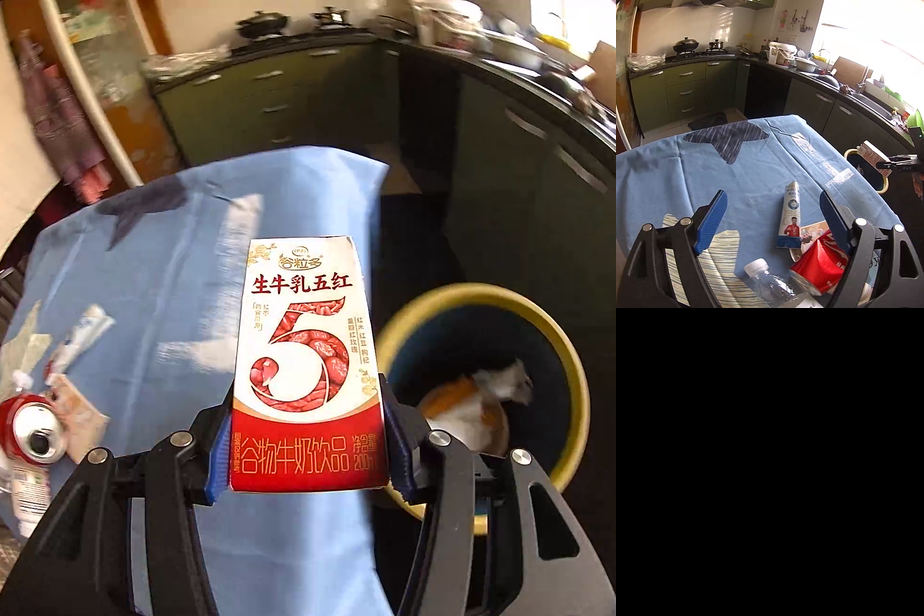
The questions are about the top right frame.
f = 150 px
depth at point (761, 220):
0.239 m
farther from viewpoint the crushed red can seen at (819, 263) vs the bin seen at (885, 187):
the bin
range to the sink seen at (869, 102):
0.953 m
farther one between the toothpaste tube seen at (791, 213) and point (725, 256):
the toothpaste tube seen at (791, 213)
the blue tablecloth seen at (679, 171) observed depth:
0.275 m
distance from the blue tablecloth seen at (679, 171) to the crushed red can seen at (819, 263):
0.312 m
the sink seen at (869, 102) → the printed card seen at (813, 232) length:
1.196 m
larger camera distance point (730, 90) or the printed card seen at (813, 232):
point (730, 90)
